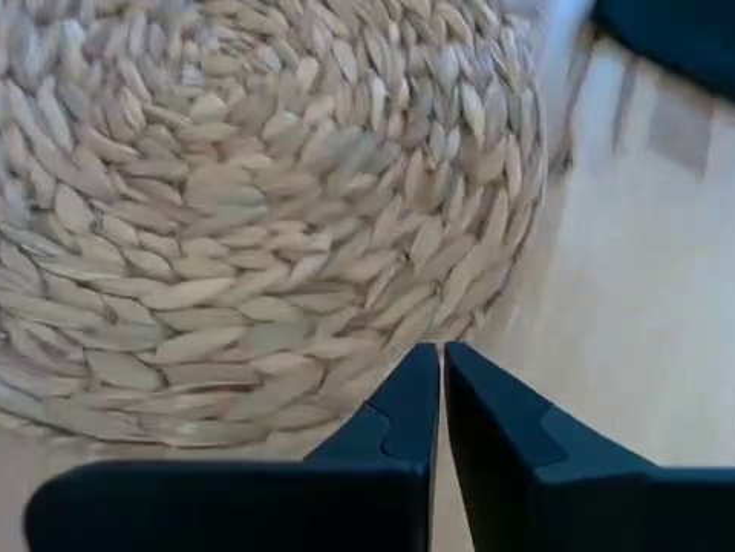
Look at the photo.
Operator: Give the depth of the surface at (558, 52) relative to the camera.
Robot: approximately 0.32 m
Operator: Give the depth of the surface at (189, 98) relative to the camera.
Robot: approximately 0.26 m
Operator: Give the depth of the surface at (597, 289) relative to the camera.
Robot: approximately 0.27 m
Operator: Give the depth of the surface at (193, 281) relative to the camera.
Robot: approximately 0.23 m
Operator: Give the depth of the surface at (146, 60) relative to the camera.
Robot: approximately 0.26 m
